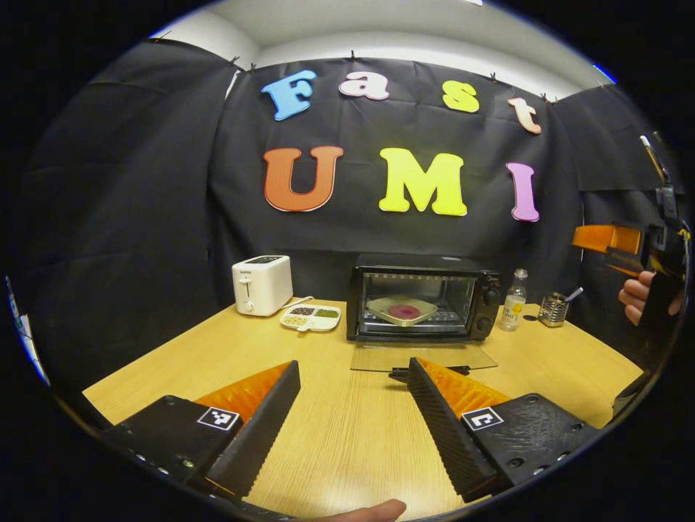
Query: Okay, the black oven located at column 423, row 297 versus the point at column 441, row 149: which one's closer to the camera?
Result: The black oven located at column 423, row 297 is nearer.
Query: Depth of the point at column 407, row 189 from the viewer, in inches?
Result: Roughly 31.5 in.
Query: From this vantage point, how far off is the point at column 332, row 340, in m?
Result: I'd estimate 0.504 m.
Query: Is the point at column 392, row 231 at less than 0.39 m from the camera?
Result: nope
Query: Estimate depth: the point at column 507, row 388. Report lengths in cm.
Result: That's 27.1 cm.
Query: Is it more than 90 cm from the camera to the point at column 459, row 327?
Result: nope
